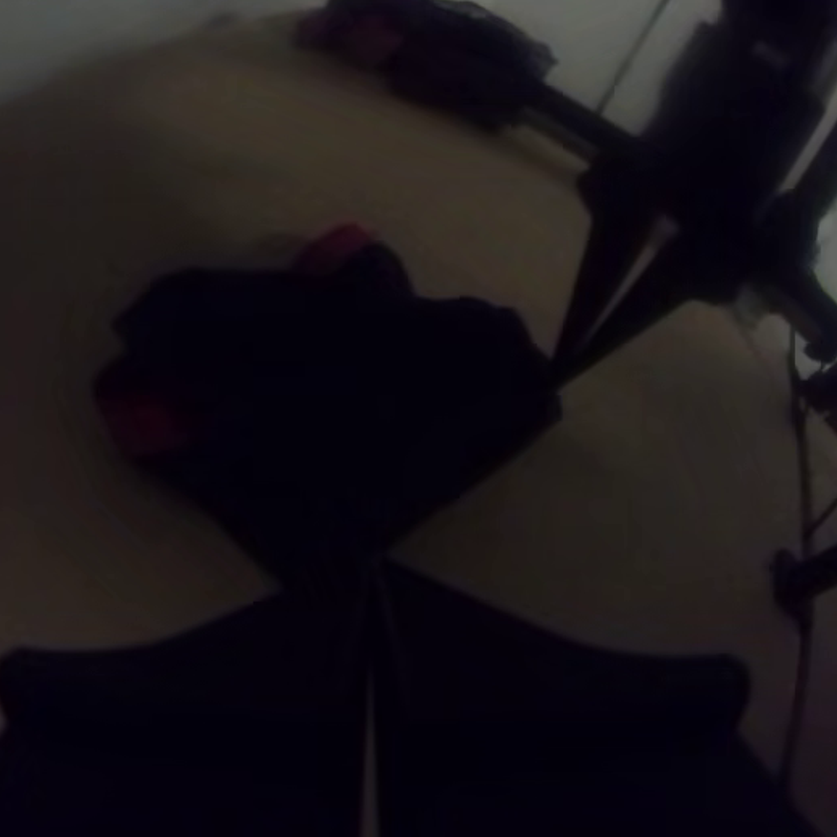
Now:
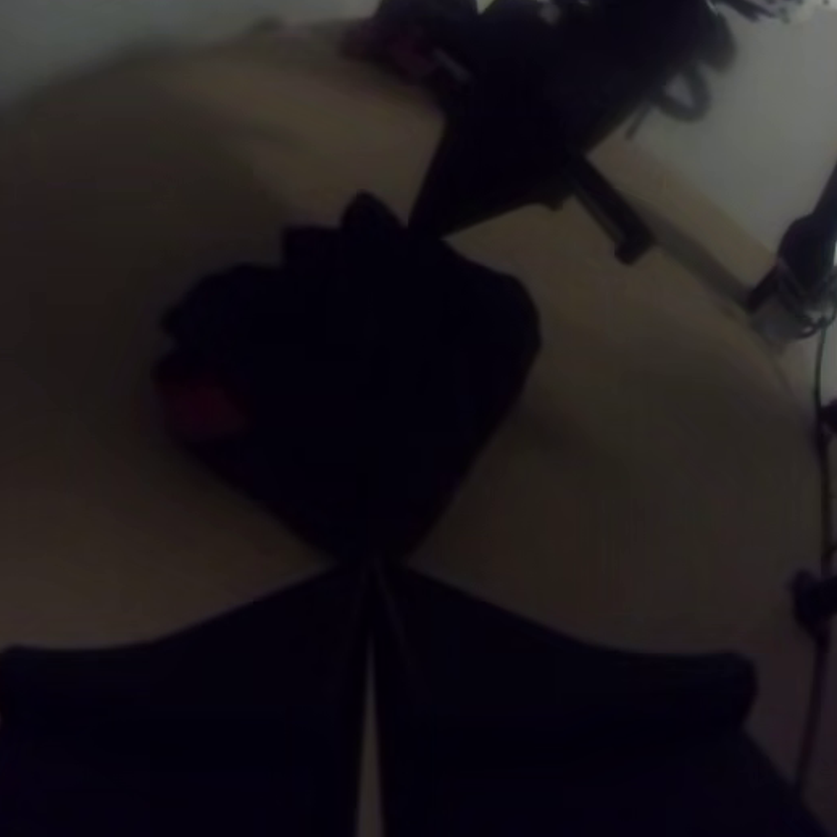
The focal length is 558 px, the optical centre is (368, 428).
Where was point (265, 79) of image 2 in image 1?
[220, 75]
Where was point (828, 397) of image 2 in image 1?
[805, 371]
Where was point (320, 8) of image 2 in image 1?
[279, 1]
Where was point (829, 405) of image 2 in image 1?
[807, 379]
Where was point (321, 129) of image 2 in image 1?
[276, 123]
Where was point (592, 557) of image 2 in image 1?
[559, 548]
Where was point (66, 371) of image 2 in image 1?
[20, 384]
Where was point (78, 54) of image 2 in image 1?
[34, 59]
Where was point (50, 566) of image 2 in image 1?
[10, 581]
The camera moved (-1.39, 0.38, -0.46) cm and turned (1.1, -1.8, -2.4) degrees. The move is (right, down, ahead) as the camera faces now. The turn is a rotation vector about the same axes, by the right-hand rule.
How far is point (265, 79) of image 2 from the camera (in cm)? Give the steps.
Same point in image 1: (220, 75)
Lens distortion: too large to triangulate
Depth by eye ≈ 46.8 cm
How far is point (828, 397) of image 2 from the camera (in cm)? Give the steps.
Same point in image 1: (805, 371)
Lens distortion: too large to triangulate
Depth by eye ≈ 48.1 cm
